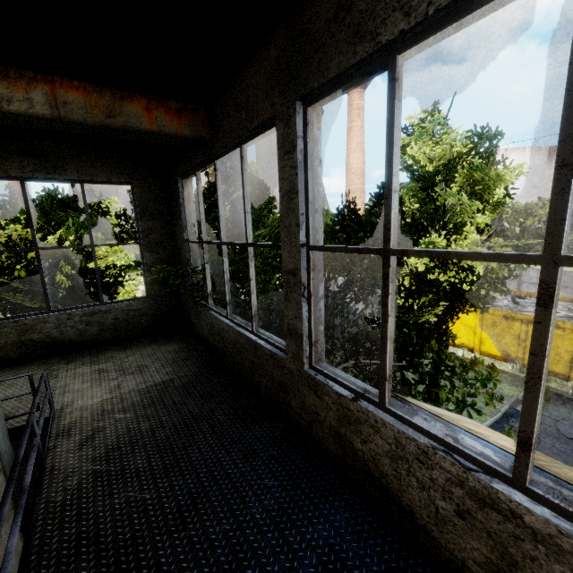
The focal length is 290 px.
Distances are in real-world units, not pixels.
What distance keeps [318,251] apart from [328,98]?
1294 mm

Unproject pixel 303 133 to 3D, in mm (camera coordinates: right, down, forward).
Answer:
(155, -1426, 2676)

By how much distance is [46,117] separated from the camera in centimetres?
318

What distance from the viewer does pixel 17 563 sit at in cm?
362

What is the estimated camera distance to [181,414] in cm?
391

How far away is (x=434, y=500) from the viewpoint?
2.01 m

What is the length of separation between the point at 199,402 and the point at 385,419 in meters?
2.87

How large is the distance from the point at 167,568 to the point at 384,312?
251cm

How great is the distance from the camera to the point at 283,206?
298 centimetres

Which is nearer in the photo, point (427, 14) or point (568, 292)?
point (427, 14)

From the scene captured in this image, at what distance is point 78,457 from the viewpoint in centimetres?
322

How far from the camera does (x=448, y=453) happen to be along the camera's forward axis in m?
1.92

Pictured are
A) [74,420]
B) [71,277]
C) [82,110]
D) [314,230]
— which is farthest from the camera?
[71,277]

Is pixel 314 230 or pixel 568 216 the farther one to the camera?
pixel 314 230

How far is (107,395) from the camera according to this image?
4.46 m

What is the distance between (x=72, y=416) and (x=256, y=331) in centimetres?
279

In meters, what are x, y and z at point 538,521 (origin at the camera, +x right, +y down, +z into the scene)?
(1.33, 1.24, 1.51)

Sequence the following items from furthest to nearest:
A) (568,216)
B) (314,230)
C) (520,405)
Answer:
1. (520,405)
2. (314,230)
3. (568,216)

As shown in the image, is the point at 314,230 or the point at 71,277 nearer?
the point at 314,230

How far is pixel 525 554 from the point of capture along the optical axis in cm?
158

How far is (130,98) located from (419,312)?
8591mm

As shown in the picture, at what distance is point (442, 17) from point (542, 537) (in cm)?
286

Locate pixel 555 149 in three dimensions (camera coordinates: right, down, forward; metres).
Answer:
(62.33, -31.84, 66.38)
